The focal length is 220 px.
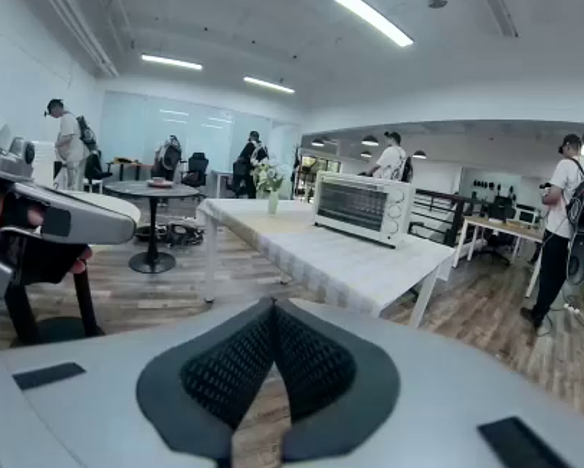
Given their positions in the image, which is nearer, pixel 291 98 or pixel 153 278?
pixel 153 278

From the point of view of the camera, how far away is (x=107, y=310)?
1259 mm

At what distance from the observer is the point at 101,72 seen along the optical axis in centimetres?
326.2

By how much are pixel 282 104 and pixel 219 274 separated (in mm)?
5412

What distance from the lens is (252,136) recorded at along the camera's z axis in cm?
411.9

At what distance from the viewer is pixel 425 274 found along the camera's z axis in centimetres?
71.5

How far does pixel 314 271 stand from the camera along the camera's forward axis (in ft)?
2.21

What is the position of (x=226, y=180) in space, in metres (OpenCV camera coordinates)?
(-1.511, -1.202, 4.754)

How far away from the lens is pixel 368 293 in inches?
21.79

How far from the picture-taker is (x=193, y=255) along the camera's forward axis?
2.41m

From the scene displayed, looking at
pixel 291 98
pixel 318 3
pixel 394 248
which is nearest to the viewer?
pixel 394 248

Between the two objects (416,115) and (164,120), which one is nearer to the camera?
(416,115)

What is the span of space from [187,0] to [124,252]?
172.87 inches

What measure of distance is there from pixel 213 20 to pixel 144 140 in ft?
10.72

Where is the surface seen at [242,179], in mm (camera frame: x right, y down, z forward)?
(-1014, -1102, 4257)

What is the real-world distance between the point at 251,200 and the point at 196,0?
4.14 m

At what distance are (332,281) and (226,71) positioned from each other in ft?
20.39

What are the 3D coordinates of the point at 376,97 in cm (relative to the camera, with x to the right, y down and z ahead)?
(184.3, -279.6, 387.0)

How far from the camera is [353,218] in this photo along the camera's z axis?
101.5 centimetres

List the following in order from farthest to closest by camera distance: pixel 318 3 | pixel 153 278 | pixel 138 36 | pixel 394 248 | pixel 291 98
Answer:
1. pixel 291 98
2. pixel 138 36
3. pixel 318 3
4. pixel 153 278
5. pixel 394 248

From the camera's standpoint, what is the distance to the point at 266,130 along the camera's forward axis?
5640 millimetres

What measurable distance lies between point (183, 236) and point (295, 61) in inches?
196.68

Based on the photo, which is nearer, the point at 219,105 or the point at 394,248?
the point at 394,248
